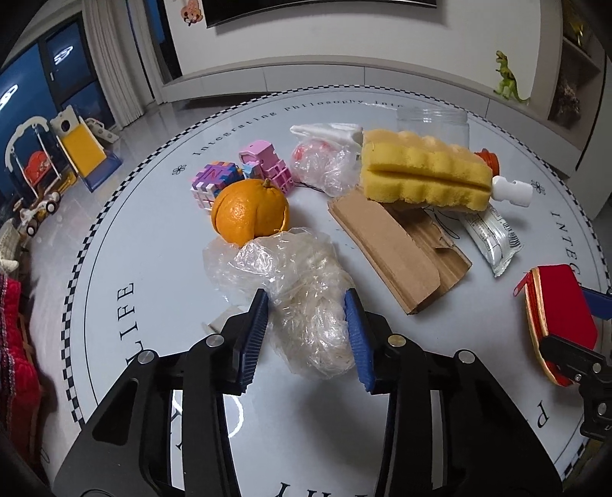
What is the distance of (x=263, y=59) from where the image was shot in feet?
4.284

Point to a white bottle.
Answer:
[513,189]

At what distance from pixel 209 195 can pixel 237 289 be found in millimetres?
116

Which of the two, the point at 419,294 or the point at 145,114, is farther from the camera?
the point at 145,114

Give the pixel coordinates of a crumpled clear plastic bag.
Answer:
(302, 291)

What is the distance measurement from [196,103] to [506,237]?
9.154ft

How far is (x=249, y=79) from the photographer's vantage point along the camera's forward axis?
127.1 centimetres

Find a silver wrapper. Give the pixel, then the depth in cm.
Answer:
(493, 237), 14.7 cm

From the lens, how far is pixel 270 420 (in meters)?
0.111

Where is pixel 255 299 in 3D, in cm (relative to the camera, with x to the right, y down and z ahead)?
(-2.5, 2.6, 10.7)

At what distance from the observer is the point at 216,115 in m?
0.418

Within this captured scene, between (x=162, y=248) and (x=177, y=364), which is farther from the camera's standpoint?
(x=162, y=248)

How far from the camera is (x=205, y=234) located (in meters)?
0.208

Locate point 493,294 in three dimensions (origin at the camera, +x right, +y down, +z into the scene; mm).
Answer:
(148, 41, 142)

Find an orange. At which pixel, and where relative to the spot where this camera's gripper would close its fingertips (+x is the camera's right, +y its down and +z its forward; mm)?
[251, 212], offset (-39, -56, 30)

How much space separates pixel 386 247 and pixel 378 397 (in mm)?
93

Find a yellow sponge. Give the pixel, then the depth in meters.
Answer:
[425,172], 0.140 meters

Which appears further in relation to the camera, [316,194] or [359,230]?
[316,194]

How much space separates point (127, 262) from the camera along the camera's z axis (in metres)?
0.196

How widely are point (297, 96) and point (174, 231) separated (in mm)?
383

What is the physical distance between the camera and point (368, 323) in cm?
8.9

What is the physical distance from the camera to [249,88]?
1338 mm

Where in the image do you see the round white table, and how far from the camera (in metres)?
[134, 249], 0.207 metres
